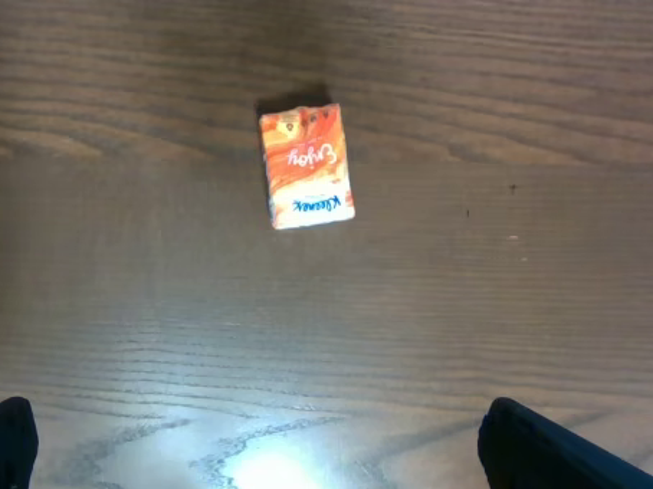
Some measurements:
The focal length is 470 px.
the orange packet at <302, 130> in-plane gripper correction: 29 mm right, 16 mm up
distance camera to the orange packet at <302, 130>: 295 mm
